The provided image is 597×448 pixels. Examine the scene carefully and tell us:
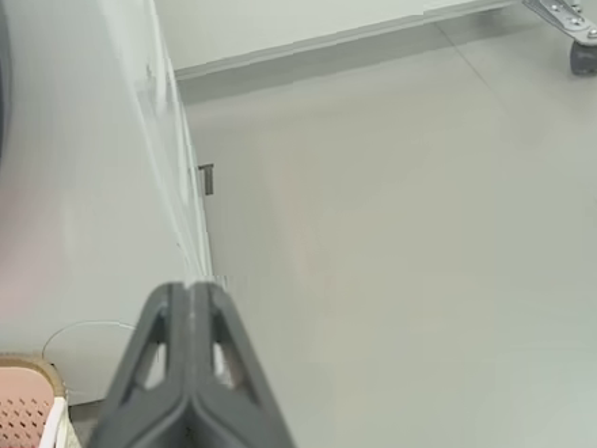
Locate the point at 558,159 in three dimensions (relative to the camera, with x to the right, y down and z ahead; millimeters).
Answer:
(301, -76, 871)

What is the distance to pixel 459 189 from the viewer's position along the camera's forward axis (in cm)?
84.8

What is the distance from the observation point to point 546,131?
92.1 centimetres

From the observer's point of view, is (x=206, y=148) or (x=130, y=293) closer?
(x=130, y=293)

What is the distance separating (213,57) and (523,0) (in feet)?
1.56

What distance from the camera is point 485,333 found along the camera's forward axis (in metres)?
0.67

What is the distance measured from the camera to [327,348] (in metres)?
0.67

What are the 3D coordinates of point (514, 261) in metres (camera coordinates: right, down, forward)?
(0.215, 0.039, 0.741)

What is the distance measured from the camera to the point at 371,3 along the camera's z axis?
1.06m

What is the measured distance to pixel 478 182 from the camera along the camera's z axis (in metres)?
0.86

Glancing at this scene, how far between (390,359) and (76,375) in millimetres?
290

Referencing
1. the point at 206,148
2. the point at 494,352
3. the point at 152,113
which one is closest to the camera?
the point at 152,113

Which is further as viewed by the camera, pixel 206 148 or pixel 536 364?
pixel 206 148

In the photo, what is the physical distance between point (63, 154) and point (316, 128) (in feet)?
1.98

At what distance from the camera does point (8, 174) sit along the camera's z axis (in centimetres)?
43.9

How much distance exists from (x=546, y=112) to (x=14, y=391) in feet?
2.49

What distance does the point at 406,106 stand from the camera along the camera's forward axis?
101.7 cm

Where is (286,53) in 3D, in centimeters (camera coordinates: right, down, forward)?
(-2.2, -27.0, 108.7)

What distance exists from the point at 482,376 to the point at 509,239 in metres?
0.20

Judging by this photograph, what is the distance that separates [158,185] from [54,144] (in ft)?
0.26

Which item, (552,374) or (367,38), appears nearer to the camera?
(552,374)

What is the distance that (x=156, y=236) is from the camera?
0.50m

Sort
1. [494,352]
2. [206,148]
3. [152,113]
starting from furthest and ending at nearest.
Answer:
[206,148], [494,352], [152,113]
